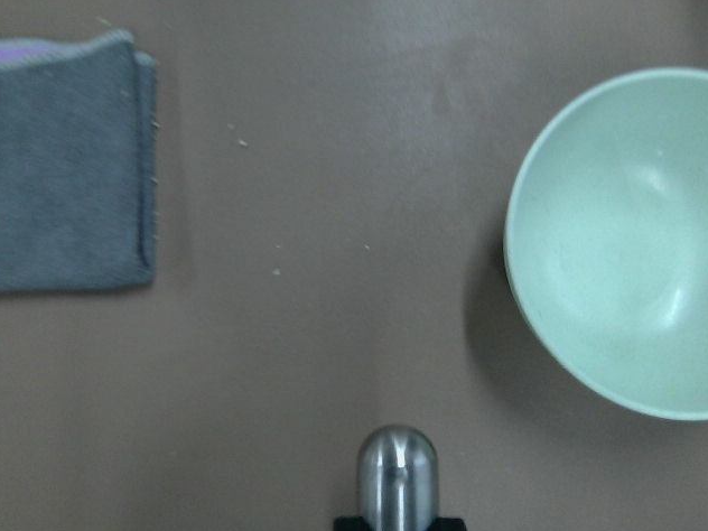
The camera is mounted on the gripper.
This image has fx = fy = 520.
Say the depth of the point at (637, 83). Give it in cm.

Approx. 20.6 cm

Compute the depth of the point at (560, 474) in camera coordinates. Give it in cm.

Approx. 24.6 cm

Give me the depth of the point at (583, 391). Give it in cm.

Approx. 24.9 cm

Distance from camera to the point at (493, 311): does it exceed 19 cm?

Yes

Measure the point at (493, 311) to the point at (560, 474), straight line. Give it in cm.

Approx. 8.2 cm

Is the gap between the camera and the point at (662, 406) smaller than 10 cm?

No

